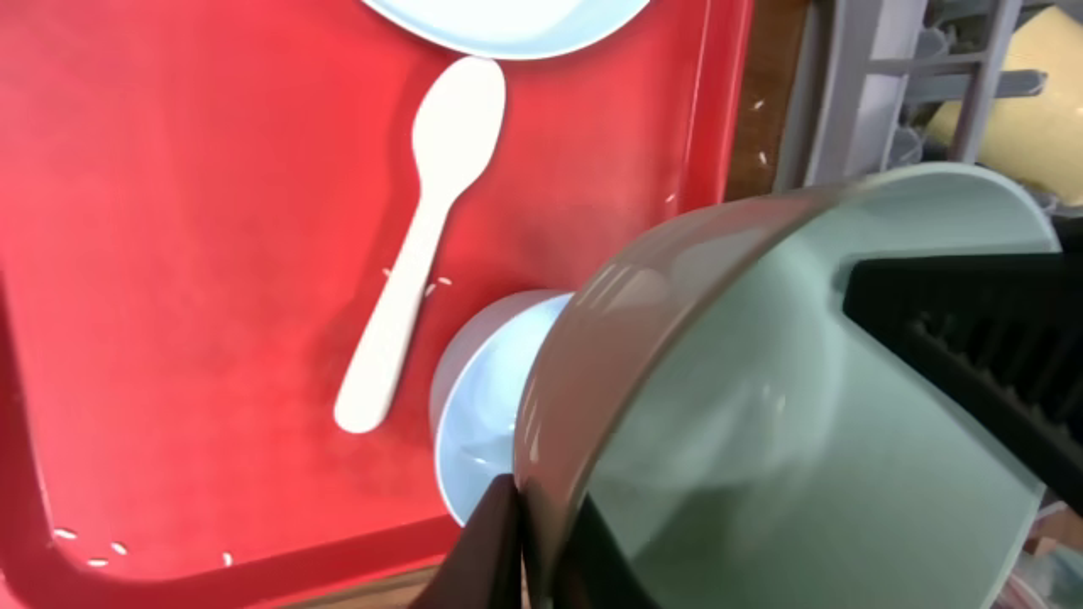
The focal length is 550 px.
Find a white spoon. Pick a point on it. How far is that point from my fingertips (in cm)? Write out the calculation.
Where the fingertips would meet: pixel (536, 500), depth: about 9.5 cm
White spoon: pixel (461, 112), depth: about 20.9 cm
Forward = object depth - fingertip depth = 20.9 - 9.5 = 11.4 cm
Right of the fingertips: about -3.0 cm
Down from the fingertips: about -10.8 cm
Total distance = sqrt(forward^2 + right^2 + down^2) = sqrt(11.4^2 + (-3.0)^2 + (-10.8)^2) = 16.0 cm
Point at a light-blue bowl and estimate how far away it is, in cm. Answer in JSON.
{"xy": [479, 381], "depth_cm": 25.1}
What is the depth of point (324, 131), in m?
0.200
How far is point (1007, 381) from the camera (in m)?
0.114
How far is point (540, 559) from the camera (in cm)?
7.4
